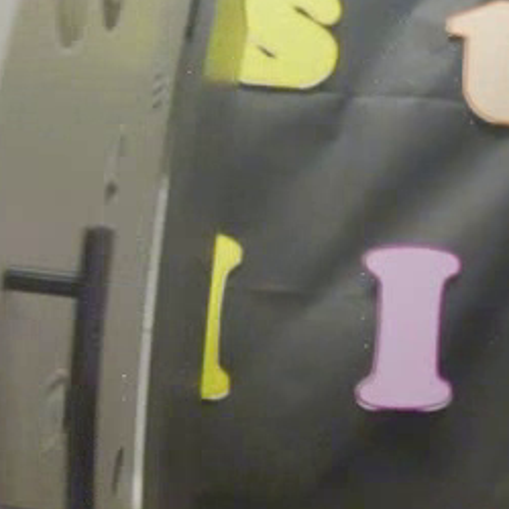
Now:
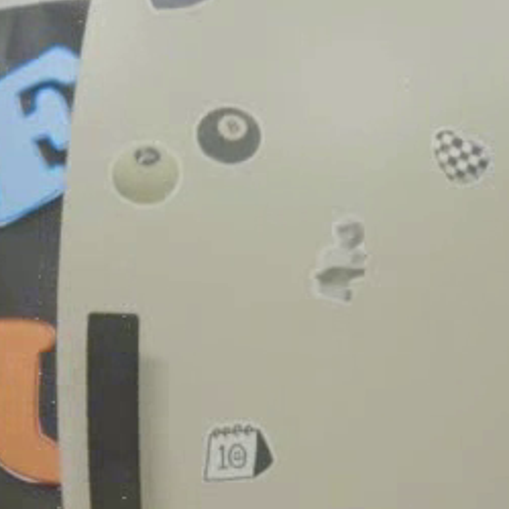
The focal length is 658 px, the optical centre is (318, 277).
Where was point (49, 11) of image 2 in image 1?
out of view
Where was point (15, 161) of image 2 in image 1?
out of view
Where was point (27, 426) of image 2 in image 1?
out of view
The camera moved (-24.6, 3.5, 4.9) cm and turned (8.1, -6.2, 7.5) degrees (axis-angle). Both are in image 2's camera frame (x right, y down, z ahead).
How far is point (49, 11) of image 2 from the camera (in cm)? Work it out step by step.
In image 1: out of view, so can't triangulate
Depth: about 114.3 cm
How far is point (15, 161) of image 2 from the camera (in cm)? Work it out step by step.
In image 1: out of view, so can't triangulate
Depth: about 106.8 cm
